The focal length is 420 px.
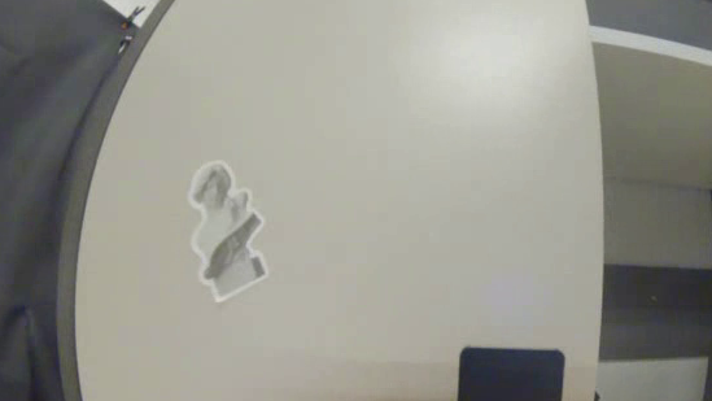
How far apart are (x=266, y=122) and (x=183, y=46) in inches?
4.05

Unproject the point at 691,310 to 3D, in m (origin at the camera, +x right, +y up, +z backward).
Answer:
(0.393, -0.140, -0.354)

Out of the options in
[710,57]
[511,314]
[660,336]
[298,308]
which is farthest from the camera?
[660,336]

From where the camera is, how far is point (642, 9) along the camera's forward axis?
332 millimetres

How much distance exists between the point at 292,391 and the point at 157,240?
9.8cm

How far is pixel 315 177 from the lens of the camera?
0.165 metres

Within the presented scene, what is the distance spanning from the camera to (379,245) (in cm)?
14.9

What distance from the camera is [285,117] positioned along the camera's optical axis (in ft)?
0.585

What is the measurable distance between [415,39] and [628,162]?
1.036ft

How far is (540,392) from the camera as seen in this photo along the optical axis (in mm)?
93

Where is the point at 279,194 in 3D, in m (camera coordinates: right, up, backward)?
(-0.031, 0.004, -0.167)

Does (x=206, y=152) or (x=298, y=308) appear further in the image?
(x=206, y=152)

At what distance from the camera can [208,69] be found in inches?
8.03

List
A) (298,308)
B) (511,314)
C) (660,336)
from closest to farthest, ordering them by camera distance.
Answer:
(511,314), (298,308), (660,336)

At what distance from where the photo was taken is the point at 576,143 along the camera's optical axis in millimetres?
142

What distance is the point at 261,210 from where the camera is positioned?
16.7cm

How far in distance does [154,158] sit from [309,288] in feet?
0.377

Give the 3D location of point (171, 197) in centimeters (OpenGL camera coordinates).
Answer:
(-8.8, 0.4, -18.3)

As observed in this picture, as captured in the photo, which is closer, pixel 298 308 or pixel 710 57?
pixel 298 308

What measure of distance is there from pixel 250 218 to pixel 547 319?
0.123 meters

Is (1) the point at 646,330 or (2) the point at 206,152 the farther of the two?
(1) the point at 646,330

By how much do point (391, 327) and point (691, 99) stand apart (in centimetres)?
27.3

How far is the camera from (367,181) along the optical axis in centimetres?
15.8
